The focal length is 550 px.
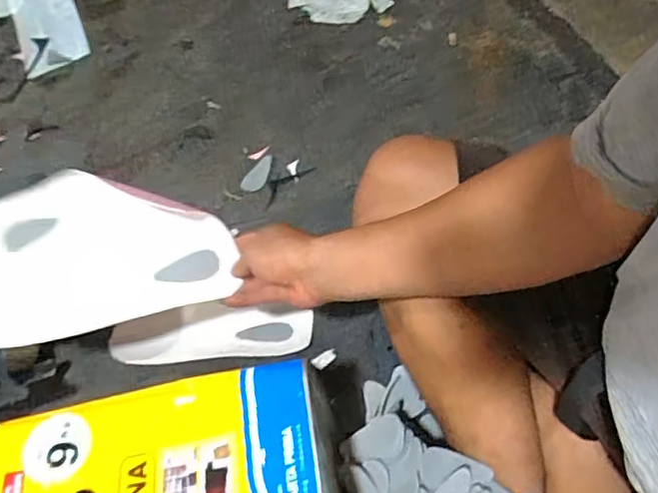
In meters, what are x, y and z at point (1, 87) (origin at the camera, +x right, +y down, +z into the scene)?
(-0.621, -0.303, 1.076)

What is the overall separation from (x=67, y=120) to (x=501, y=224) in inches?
34.31

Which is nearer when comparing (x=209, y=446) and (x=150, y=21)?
(x=209, y=446)

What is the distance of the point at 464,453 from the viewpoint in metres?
0.50

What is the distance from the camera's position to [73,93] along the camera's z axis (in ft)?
3.42

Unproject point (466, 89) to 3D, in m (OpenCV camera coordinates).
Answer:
(0.224, -0.255, 0.885)

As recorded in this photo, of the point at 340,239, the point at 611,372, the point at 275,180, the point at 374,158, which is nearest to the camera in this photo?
the point at 611,372

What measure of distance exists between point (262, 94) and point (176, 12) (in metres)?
0.37

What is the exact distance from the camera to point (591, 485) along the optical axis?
458 millimetres

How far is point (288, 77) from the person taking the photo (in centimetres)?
96.1

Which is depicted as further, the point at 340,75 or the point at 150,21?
the point at 150,21

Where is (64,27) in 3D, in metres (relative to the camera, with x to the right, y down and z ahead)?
(-0.544, -0.452, 1.162)

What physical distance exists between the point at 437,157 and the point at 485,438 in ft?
0.84

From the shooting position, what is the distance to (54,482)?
0.42 m

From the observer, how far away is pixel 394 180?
49.9 centimetres

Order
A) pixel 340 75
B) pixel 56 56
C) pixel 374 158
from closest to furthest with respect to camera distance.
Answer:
pixel 374 158 < pixel 340 75 < pixel 56 56

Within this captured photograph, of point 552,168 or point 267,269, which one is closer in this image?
point 552,168

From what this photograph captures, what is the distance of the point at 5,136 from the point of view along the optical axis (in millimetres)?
985

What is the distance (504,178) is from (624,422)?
0.19 metres

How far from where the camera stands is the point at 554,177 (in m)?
0.38

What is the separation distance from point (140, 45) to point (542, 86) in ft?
2.46

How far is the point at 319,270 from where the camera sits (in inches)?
18.55

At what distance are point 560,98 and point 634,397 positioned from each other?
1.976 ft
